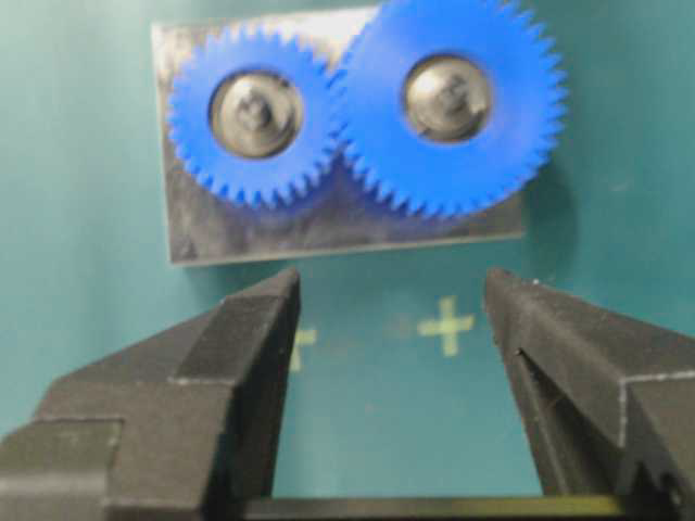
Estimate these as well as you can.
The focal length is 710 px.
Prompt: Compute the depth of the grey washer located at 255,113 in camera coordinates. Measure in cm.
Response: 25.6cm

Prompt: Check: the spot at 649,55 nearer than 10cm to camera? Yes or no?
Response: No

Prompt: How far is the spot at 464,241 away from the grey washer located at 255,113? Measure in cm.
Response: 10.8cm

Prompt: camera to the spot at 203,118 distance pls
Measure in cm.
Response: 26.0cm

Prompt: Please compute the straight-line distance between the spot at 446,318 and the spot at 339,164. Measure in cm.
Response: 8.8cm

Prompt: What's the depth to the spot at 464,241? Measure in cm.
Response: 30.7cm

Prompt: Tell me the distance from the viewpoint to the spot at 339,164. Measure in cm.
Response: 30.0cm

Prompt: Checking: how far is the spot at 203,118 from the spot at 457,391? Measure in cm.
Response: 16.7cm

